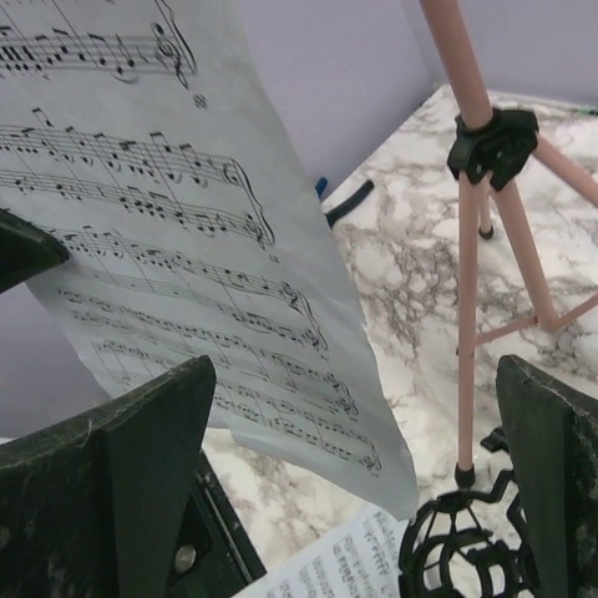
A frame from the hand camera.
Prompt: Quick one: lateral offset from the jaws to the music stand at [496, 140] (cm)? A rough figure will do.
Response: 9 centimeters to the right

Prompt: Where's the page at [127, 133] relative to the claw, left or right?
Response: left

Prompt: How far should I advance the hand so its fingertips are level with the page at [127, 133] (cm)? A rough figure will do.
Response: 5 centimeters

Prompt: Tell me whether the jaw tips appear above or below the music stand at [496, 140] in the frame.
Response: below

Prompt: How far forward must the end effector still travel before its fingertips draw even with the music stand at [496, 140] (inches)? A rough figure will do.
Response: 8 inches

